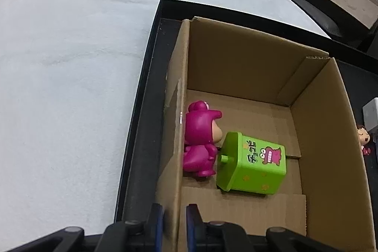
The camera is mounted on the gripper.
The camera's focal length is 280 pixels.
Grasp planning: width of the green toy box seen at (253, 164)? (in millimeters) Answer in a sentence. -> To grasp the green toy box seen at (253, 164), the gripper must open about 59 millimeters.
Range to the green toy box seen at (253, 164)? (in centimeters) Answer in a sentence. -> The range from the camera to the green toy box seen at (253, 164) is 21.1 centimeters.
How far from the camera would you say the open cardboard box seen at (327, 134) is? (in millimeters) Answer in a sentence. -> The open cardboard box seen at (327, 134) sits 228 millimeters from the camera.
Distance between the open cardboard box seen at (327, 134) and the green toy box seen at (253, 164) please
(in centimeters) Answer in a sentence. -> The vector from the open cardboard box seen at (327, 134) to the green toy box seen at (253, 164) has a length of 8.5 centimeters.
